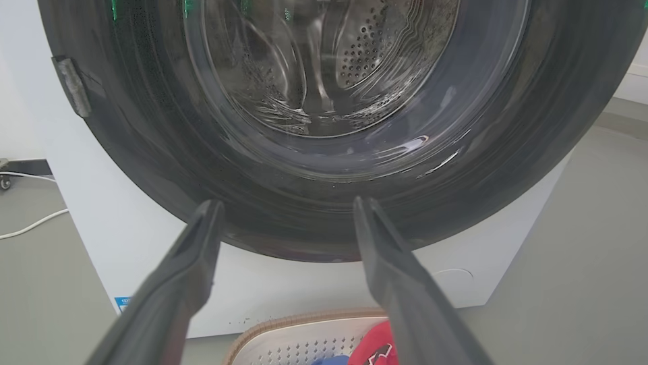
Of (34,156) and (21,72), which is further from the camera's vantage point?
(34,156)

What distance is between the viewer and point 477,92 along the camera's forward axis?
1.196 feet

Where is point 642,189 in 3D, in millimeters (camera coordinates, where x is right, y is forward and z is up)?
(975, 1029, -20)

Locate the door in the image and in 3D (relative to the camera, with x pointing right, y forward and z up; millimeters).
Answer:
[143,127], at (-159, 280, 48)

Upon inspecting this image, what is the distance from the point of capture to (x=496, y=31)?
1.095 ft

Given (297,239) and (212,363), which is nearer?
(297,239)

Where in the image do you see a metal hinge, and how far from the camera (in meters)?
(73,87), 0.241 meters

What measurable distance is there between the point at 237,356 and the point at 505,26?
45.6 centimetres

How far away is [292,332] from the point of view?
0.424 meters

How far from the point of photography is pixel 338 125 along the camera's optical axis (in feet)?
1.305

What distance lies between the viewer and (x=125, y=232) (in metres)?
0.371

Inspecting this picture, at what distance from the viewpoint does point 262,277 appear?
1.492 feet

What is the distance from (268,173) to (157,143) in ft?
0.376

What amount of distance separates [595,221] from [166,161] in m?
1.042

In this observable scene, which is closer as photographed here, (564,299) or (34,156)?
(564,299)

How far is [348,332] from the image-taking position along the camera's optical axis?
17.68 inches

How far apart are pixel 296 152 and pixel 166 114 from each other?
5.72 inches

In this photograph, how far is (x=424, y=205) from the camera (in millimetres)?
380

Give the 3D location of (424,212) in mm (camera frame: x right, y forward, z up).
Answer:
(112, 381, -34)
